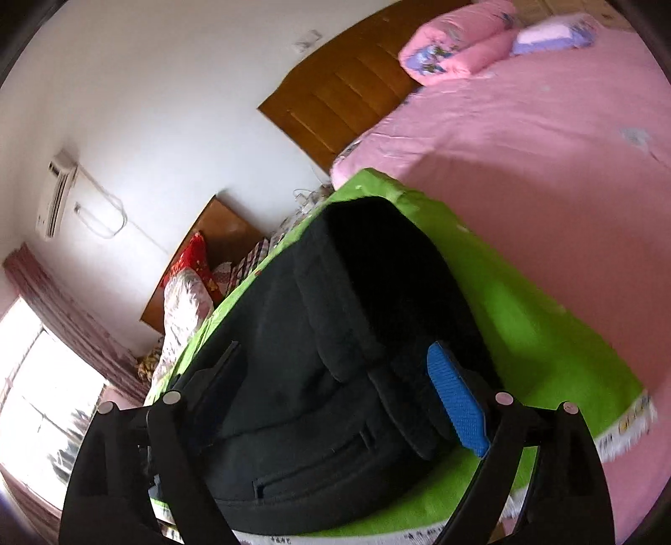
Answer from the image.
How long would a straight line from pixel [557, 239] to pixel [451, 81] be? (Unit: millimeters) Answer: ~1093 mm.
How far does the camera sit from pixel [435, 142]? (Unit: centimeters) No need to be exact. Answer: ~58 cm.
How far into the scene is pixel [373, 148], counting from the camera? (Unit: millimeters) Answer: ~953 mm.
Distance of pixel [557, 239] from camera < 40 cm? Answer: Yes.
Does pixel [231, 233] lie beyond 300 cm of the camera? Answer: No.
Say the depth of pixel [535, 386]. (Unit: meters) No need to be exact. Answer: ~0.09 m.
